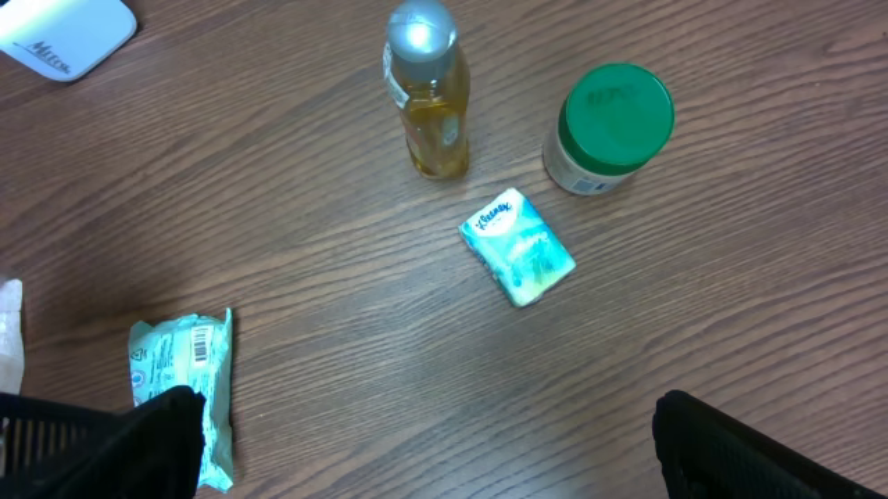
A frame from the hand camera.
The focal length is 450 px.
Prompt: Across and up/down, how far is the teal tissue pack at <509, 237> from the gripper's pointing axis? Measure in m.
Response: right: 0.05 m, then down: 0.06 m

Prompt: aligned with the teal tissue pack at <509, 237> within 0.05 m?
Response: nope

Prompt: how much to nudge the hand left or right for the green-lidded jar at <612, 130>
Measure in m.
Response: right: 0.10 m

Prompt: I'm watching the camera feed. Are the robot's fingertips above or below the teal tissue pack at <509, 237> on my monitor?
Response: below

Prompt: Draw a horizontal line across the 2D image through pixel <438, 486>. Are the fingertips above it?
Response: yep

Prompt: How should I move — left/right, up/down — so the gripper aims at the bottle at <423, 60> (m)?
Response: left: 0.01 m, then up: 0.06 m

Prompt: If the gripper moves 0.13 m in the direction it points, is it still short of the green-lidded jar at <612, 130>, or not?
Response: yep

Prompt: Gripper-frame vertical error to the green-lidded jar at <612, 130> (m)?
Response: up: 0.02 m

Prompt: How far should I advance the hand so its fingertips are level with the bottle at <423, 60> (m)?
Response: 0.15 m

